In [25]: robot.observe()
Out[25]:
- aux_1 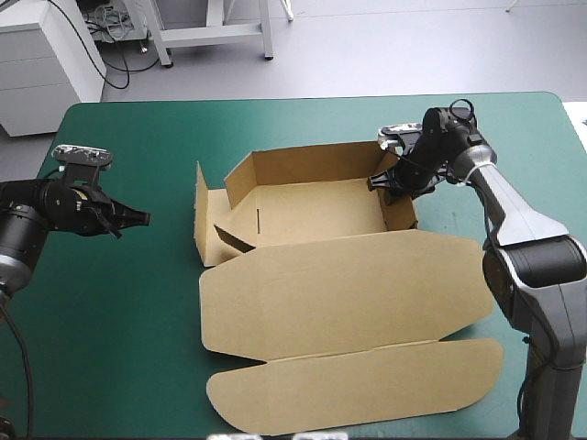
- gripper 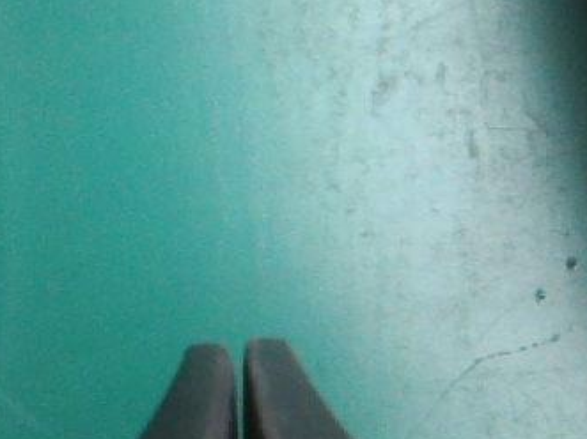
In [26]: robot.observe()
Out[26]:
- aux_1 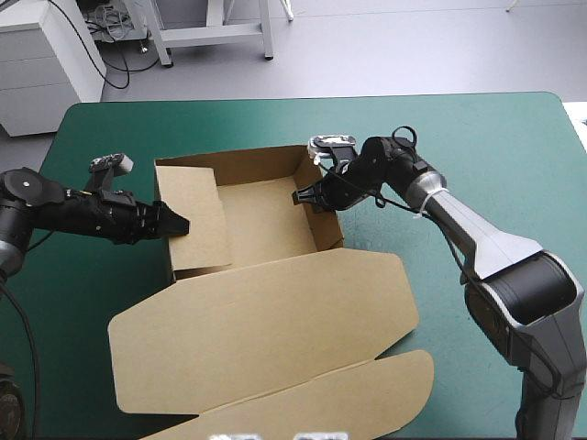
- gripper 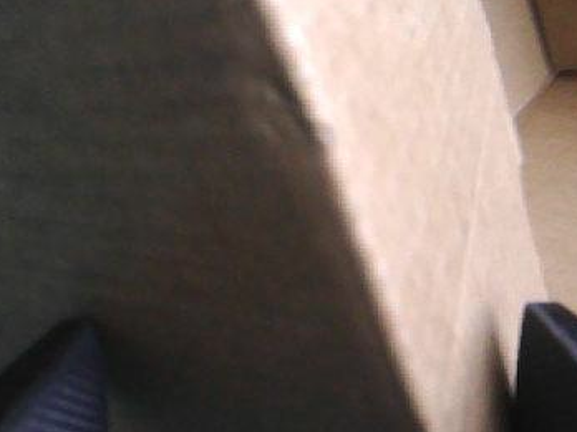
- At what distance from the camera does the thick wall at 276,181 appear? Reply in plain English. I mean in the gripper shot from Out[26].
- The z-distance from the camera to the thick wall at 276,181 is 8.2 centimeters.
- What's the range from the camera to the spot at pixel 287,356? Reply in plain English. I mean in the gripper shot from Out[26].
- From where the picture was taken, the spot at pixel 287,356 is about 9.8 centimeters away.
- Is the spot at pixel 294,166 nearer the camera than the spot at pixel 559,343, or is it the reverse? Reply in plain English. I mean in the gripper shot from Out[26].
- Comparing the spot at pixel 294,166 with the spot at pixel 559,343, the nearer to the camera is the spot at pixel 294,166.
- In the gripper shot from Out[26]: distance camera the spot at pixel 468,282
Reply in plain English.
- The z-distance from the camera to the spot at pixel 468,282 is 11.6 centimeters.
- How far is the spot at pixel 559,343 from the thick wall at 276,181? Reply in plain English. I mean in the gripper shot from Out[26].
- As the crow flies, the spot at pixel 559,343 to the thick wall at 276,181 is 4.5 centimeters.
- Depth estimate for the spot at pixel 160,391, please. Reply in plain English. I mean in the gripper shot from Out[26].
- The z-distance from the camera to the spot at pixel 160,391 is 12.0 centimeters.
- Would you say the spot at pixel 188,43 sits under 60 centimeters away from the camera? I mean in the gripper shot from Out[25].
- Yes
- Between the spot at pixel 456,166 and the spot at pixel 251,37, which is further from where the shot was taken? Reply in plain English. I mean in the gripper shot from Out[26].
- Given the spot at pixel 251,37 and the spot at pixel 456,166, the farther one from the lens is the spot at pixel 456,166.
